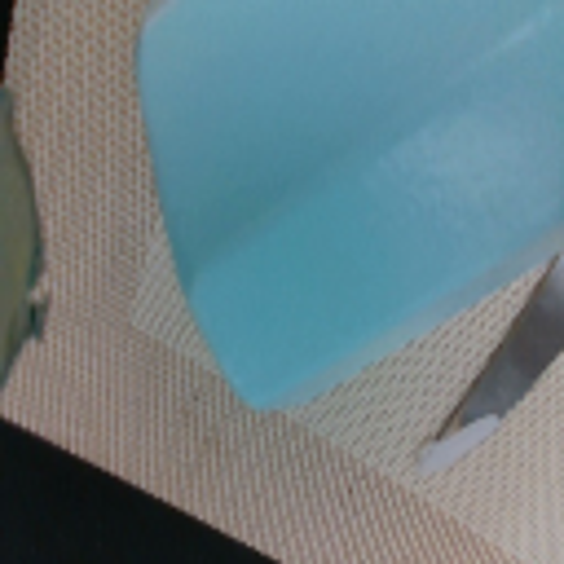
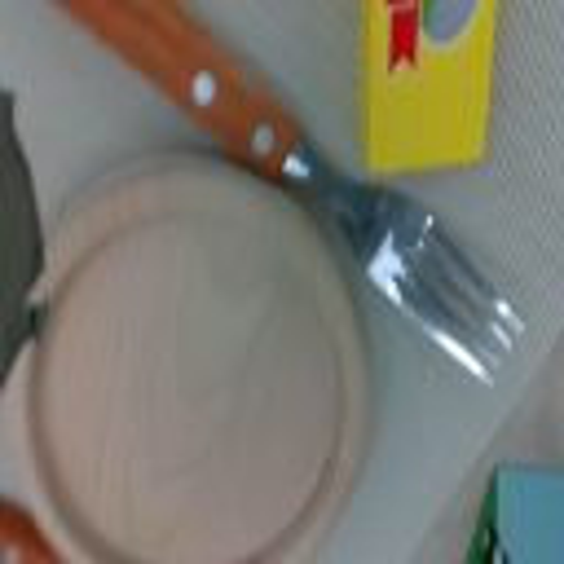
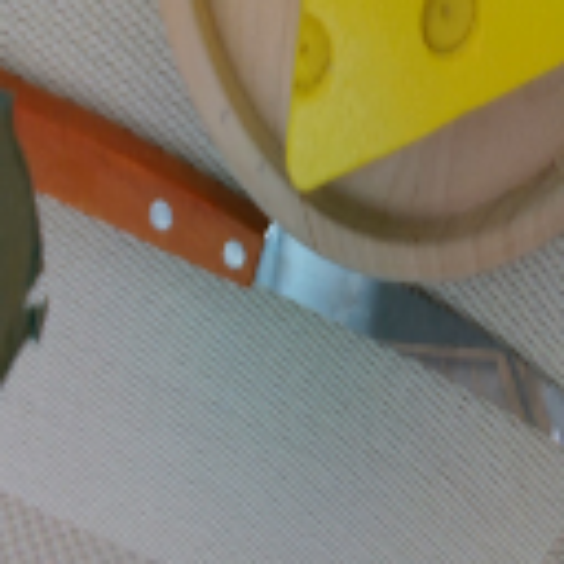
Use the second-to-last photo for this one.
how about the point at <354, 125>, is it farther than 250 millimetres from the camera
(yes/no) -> No.
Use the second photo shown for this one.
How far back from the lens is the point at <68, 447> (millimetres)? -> It's about 228 millimetres away.
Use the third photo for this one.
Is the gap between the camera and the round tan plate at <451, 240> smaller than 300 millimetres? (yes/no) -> Yes.
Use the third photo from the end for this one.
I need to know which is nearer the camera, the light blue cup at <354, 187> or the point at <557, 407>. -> The light blue cup at <354, 187>, I think.
